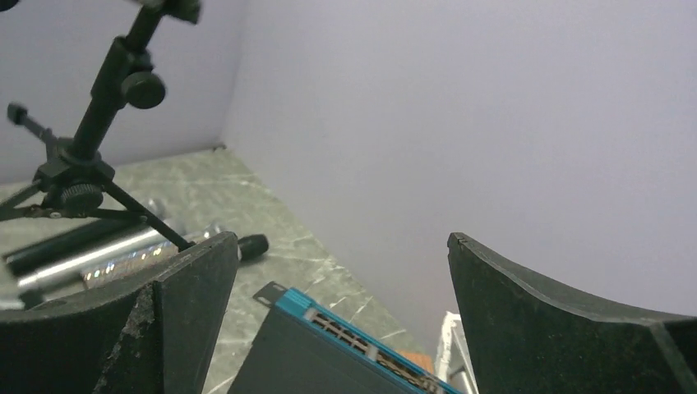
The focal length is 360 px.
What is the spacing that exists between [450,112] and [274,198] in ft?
1.554

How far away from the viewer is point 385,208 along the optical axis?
67.5cm

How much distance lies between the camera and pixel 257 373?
1.031 ft

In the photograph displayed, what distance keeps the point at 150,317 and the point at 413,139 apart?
21.87 inches

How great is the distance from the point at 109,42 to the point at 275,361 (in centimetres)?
64.1

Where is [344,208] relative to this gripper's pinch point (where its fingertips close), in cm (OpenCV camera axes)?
(-1.5, 0.8, 58.9)

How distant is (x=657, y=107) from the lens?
403mm

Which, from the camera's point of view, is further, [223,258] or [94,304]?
[223,258]

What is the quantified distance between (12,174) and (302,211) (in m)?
0.539

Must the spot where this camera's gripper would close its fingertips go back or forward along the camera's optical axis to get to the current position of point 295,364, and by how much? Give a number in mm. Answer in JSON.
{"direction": "forward", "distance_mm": 157}

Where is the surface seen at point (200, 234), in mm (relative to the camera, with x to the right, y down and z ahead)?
(-279, 70, 641)

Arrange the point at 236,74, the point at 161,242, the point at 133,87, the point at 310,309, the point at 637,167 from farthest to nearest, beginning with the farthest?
1. the point at 236,74
2. the point at 161,242
3. the point at 637,167
4. the point at 310,309
5. the point at 133,87

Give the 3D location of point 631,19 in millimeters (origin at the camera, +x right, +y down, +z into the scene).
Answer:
(316, -201, 403)

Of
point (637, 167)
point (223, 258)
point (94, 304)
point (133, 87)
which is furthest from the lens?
point (637, 167)

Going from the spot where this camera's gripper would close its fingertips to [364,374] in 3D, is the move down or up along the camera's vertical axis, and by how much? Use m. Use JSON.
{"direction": "down", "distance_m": 0.131}

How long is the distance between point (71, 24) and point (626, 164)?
2.757ft

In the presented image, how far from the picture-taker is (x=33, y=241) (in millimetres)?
563

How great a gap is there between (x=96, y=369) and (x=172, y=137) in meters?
0.884

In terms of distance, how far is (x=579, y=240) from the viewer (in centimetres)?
47.9

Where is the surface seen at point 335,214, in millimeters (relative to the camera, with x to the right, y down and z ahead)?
(-41, 41, 759)

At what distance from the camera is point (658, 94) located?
0.400 m

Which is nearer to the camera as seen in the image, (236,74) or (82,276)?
(82,276)

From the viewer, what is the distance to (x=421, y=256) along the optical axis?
0.648 metres

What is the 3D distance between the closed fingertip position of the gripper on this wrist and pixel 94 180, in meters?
0.194

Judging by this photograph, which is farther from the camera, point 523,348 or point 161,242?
point 161,242

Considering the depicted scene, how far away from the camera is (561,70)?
454 millimetres

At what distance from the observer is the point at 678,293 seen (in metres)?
0.422
